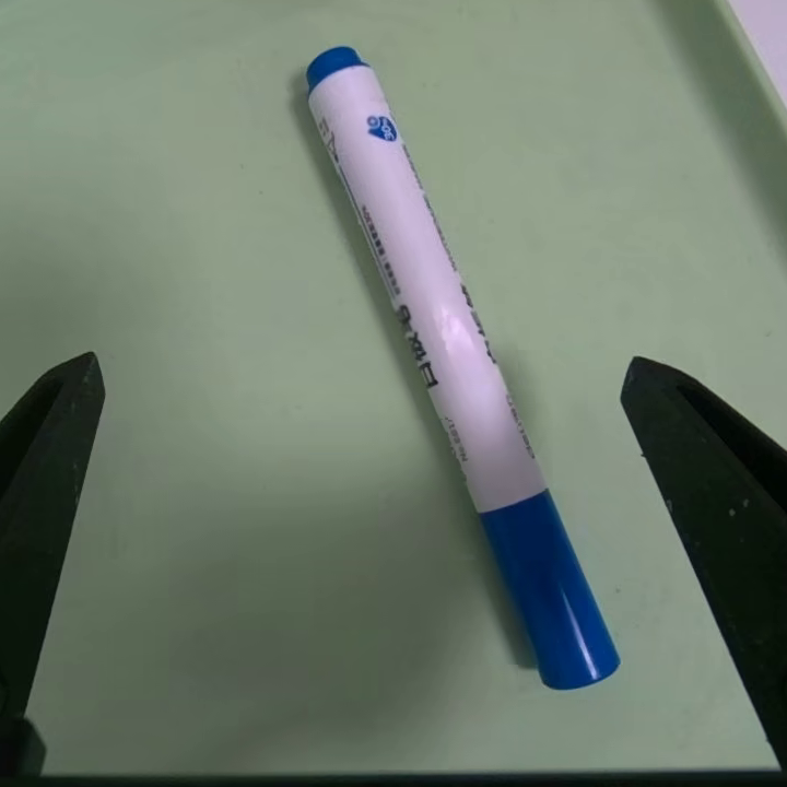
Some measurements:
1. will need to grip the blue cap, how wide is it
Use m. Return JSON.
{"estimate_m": 0.015}
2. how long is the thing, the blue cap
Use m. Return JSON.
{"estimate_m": 0.038}
